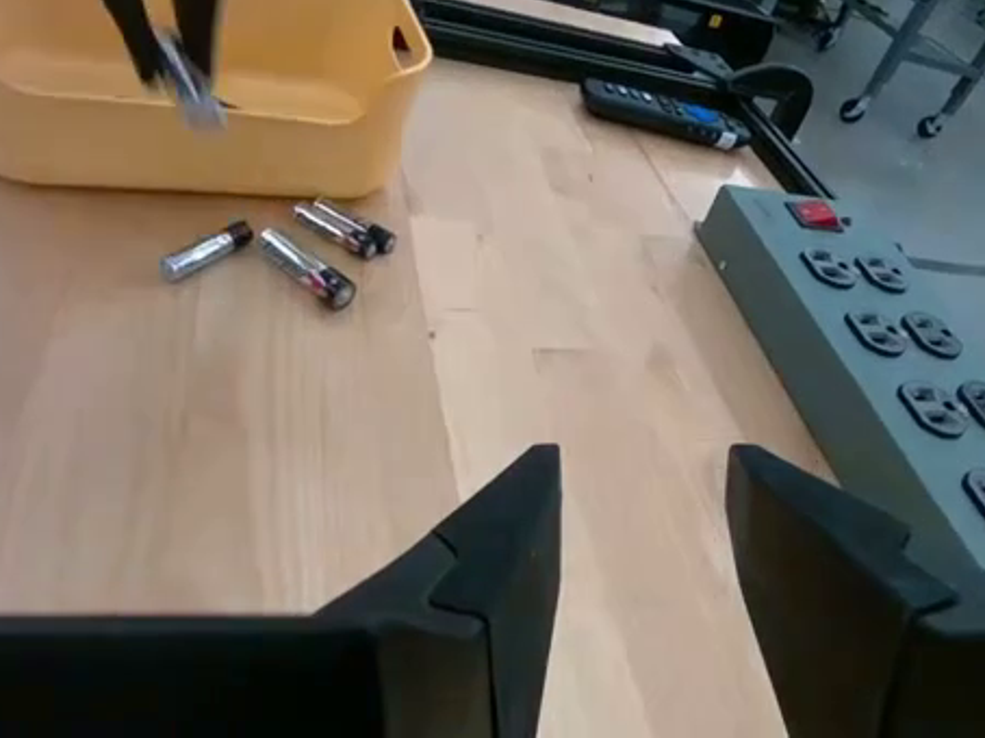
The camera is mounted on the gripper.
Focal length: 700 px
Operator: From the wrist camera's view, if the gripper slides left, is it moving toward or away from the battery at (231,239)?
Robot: toward
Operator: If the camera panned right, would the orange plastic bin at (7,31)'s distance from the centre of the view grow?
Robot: yes
